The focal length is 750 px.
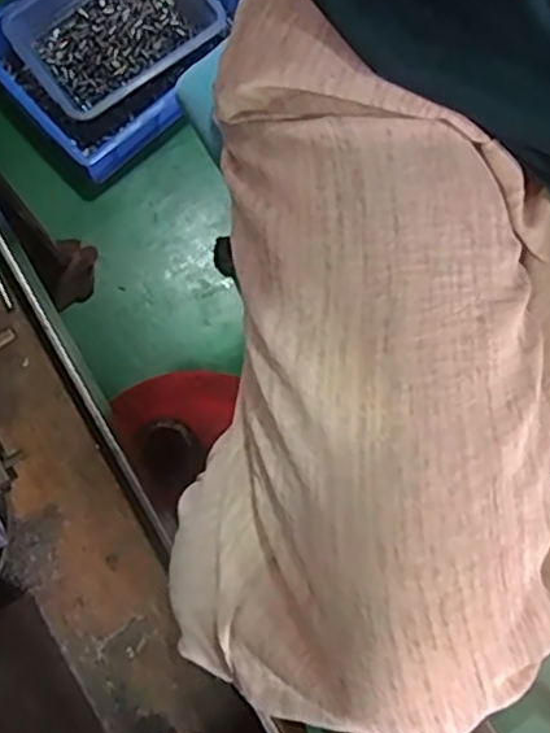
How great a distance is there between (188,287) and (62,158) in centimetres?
31.3

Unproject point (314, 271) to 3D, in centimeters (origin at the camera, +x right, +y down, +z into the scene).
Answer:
(1.8, -4.5, 34.6)

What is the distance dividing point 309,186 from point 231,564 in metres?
0.190

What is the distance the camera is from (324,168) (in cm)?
35.8

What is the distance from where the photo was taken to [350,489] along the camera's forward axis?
0.320 metres

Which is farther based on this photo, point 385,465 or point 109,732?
point 109,732

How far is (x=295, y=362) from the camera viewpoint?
1.121ft

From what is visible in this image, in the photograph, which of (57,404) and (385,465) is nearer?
(385,465)

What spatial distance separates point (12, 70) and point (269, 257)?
1.032 metres

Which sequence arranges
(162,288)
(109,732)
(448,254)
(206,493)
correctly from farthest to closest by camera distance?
(162,288) > (109,732) > (206,493) > (448,254)

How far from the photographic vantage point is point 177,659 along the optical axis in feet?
1.745

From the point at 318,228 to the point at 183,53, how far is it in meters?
0.924

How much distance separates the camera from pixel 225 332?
1.216 meters

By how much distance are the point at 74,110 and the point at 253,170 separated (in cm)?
90.0

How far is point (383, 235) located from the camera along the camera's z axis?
1.131ft

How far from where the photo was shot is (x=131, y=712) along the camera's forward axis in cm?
52.2

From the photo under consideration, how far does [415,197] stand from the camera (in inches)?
13.86

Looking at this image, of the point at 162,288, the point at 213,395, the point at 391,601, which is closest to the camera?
the point at 391,601

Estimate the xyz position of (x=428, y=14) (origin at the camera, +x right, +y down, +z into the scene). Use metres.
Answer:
(0.066, -0.152, 0.315)

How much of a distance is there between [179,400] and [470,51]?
0.583 meters

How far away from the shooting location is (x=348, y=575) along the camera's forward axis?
0.316 meters

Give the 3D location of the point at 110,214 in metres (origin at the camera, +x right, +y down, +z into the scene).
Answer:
(-0.276, -0.257, 1.214)
